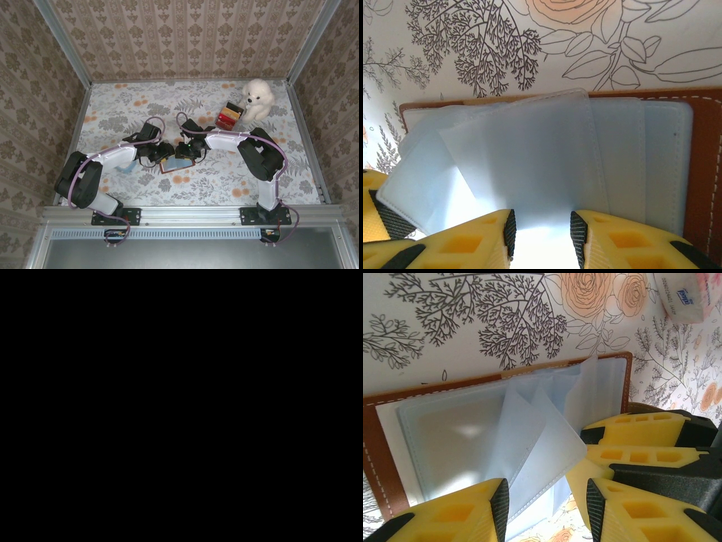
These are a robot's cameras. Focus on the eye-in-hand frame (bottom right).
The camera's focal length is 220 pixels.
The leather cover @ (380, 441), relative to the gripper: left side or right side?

Left

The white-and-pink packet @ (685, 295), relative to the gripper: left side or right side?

Right

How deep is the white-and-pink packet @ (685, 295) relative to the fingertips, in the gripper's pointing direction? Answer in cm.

Approx. 9.0 centimeters

